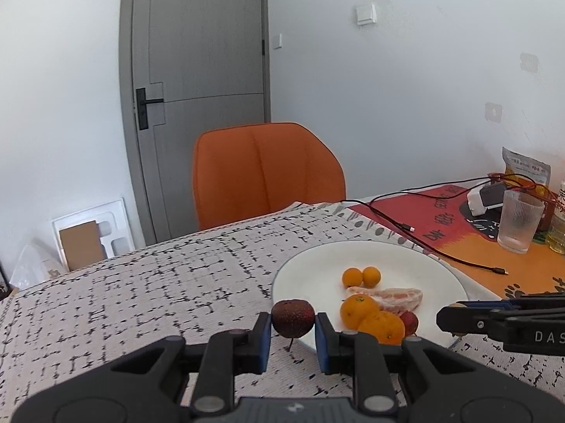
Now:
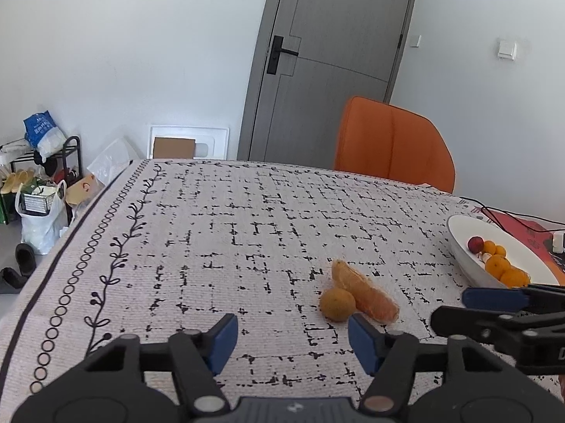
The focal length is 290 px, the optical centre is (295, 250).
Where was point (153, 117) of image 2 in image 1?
[51, 212]
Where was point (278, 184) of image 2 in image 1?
[107, 289]
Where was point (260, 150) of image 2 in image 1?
[160, 209]
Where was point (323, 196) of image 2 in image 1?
[148, 288]
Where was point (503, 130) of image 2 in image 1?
[385, 99]
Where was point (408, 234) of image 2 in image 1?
[236, 306]
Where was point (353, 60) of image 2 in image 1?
[221, 84]
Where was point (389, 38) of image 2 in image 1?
[251, 48]
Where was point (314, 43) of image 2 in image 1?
[177, 82]
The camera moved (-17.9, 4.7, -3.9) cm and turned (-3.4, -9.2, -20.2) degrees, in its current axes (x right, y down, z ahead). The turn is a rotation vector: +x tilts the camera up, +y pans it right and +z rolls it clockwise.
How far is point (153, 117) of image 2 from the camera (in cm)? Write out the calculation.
Same point in image 1: (51, 212)
Lens distortion: too large to triangulate
Depth ≈ 136.1 cm
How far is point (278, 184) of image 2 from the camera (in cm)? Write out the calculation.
Same point in image 1: (107, 289)
Lens distortion: too large to triangulate
Depth ≈ 41.6 cm
